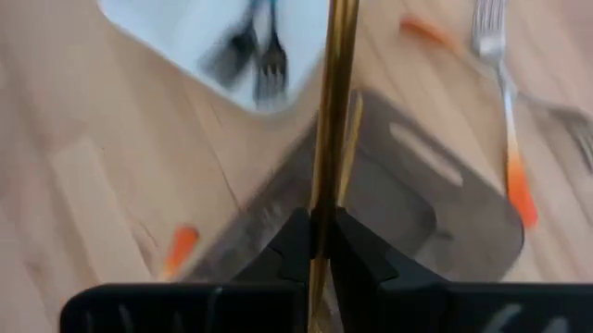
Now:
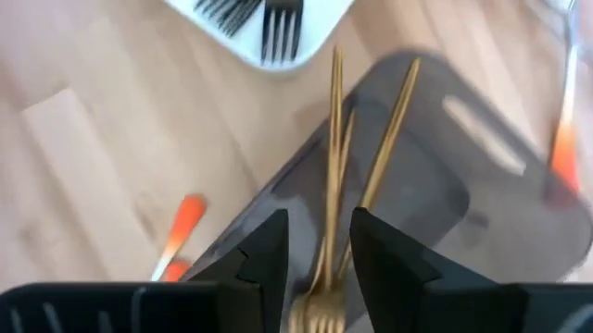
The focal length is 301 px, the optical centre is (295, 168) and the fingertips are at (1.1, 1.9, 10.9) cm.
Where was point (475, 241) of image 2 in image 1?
[445, 253]
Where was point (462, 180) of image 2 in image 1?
[428, 200]
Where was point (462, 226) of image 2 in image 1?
[433, 240]
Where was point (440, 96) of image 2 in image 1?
[387, 125]
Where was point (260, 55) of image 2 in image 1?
[254, 101]
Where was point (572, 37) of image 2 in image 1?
[505, 83]
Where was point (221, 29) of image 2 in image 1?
[218, 81]
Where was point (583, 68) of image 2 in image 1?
[522, 108]
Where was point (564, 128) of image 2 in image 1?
[512, 154]
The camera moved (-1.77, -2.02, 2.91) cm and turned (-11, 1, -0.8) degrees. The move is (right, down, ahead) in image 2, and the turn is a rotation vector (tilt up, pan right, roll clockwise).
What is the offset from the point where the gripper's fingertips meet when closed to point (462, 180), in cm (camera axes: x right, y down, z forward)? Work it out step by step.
Same point in image 1: (428, 200)
Lens distortion: small
Corrected for the turn = (428, 200) rotated by (11, -1, 0.8) degrees = (421, 144)
Parallax in x = 421 - 462 = -41 px
Pixels from centre = 421 - 295 = 126 px
Depth = (focal length * move right - pixels from centre * move ahead) / parallax = (301 * (-1.77) - 126 * 2.91) / (-41) = (-532.77 - 366.66) / (-41) = -899.43 / (-41) = 21.9 cm
Right of the camera = (x - centre x) * depth / focal length = (462 - 295) * 21.9 / 301 = 12.2 cm
Down from the camera = (y - centre y) * depth / focal length = (180 - 168) * 21.9 / 301 = 0.9 cm
Offset = (right, down, depth) - fingertips = (12.2, 0.9, 21.9) - (1.1, 1.9, 10.9) = (11.1, -1.0, 11.0) cm
Between the fingers? no
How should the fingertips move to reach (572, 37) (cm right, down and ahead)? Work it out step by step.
Same point in image 1: (505, 83)
Lens distortion: small
Corrected for the turn = (505, 83) rotated by (11, -1, 0.8) degrees = (514, 21)
Parallax in x = 514 - 572 = -58 px
Pixels from centre = 514 - 295 = 219 px
Depth = (focal length * move right - pixels from centre * move ahead) / parallax = (301 * (-1.77) - 219 * 2.91) / (-58) = (-532.77 - 637.29) / (-58) = -1170.06 / (-58) = 20.2 cm
Right of the camera: about 18.8 cm
Down from the camera: about -8.9 cm
Offset = (right, down, depth) - fingertips = (18.8, -8.9, 20.2) - (1.1, 1.9, 10.9) = (17.7, -10.8, 9.3) cm
Between the fingers? no
